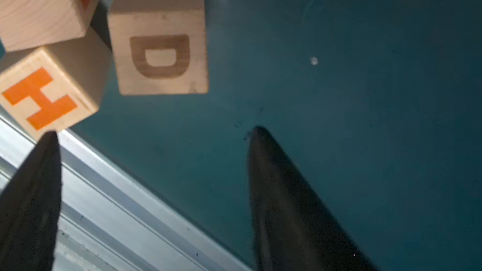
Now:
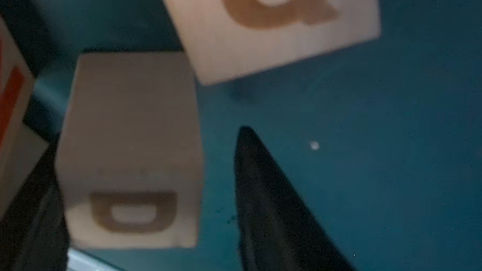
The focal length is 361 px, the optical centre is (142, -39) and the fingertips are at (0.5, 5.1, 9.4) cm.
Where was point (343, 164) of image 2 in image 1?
[338, 77]
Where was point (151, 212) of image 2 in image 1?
[172, 56]
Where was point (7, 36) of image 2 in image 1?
out of view
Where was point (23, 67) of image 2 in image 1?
out of view
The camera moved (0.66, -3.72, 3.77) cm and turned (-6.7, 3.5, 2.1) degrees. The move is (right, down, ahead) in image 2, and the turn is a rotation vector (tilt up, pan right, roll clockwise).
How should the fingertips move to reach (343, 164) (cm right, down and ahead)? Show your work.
Same point in image 1: (338, 77)
Lens distortion: small
Corrected for the turn = (338, 77) rotated by (6.7, -3.5, -2.1) degrees = (308, 23)
Shift in y = 23 − 164 = -141 px
Pixels from centre = 23 − (-39) = 62 px
Depth = (focal length × move down − pixels from centre × move ahead) ÷ shift = (361 × (-3.72) − 62 × 3.77) ÷ (-141) = (-1342.92 − 233.74) ÷ (-141) = -1576.66 ÷ (-141) = 11.2 cm
Right of the camera ≈ 6.3 cm
Down from the camera ≈ 5.9 cm
From the fingertips = (right, down, depth) − fingertips = (6.3, 5.9, 11.2) − (0.5, 5.1, 9.4) = (5.8, 0.8, 1.8) cm
Between the fingers? no
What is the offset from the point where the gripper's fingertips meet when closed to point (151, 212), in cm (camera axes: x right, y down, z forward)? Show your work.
Same point in image 1: (172, 56)
Lens distortion: small
Corrected for the turn = (172, 56) rotated by (6.7, -3.5, -2.1) degrees = (152, 11)
Shift in y = 11 − 212 = -201 px
Pixels from centre = 11 − (-39) = 50 px
Depth = (focal length × move down − pixels from centre × move ahead) ÷ shift = (361 × (-3.72) − 50 × 3.77) ÷ (-201) = (-1342.92 − 188.5) ÷ (-201) = -1531.42 ÷ (-201) = 7.6 cm
Right of the camera ≈ 0.2 cm
Down from the camera ≈ 4.9 cm
From the fingertips = (right, down, depth) − fingertips = (0.2, 4.9, 7.6) − (0.5, 5.1, 9.4) = (-0.3, -0.2, -1.8) cm
Between the fingers? yes
